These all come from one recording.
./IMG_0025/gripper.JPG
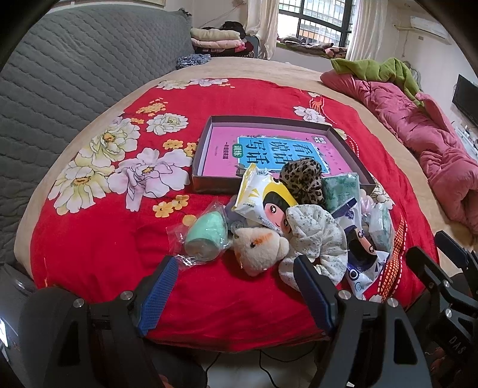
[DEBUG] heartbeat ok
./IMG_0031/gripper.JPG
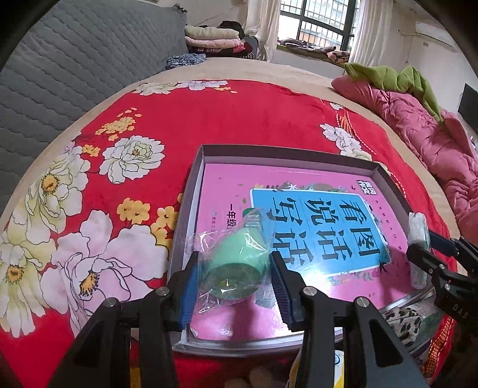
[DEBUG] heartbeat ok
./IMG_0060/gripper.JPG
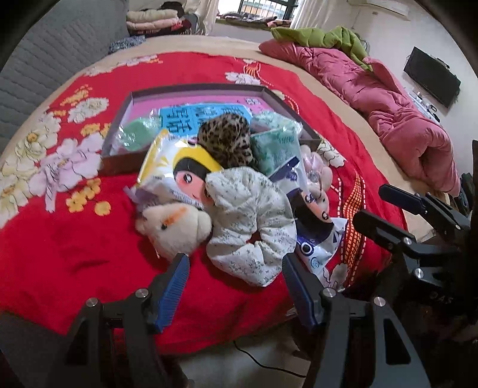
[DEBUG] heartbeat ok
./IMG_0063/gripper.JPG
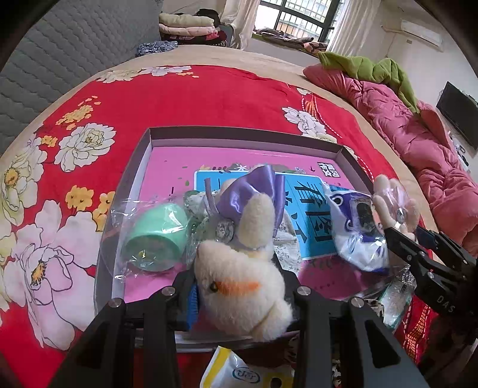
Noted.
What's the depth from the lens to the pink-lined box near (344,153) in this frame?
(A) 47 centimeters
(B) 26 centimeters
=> B
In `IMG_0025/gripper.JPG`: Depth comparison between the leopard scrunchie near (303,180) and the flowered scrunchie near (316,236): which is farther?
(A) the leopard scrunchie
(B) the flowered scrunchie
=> A
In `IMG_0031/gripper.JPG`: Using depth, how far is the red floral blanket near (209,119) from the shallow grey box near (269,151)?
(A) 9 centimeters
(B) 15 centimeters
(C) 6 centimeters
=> B
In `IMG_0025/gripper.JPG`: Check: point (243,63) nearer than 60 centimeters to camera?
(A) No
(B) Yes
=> A
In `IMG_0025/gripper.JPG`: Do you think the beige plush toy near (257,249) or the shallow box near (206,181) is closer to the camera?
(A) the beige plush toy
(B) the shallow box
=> A
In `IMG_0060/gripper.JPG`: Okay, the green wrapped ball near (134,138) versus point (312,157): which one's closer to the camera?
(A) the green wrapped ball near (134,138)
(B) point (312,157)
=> A
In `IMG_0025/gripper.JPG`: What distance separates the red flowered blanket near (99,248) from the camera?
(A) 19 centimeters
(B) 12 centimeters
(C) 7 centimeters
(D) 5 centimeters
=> A
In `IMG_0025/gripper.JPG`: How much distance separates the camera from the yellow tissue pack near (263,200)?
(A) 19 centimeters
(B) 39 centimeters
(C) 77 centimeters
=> A
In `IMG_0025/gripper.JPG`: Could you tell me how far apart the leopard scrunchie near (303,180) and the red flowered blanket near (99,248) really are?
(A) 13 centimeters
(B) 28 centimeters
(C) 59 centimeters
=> B
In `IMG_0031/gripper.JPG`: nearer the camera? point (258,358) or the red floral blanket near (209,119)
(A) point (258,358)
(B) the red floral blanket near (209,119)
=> A
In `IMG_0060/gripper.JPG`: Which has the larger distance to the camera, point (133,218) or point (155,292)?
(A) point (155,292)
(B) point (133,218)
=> B
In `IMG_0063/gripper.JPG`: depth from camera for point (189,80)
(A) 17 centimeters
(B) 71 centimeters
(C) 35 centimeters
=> C
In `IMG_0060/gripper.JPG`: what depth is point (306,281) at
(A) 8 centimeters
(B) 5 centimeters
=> A
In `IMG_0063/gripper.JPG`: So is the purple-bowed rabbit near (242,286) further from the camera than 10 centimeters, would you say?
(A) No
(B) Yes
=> A
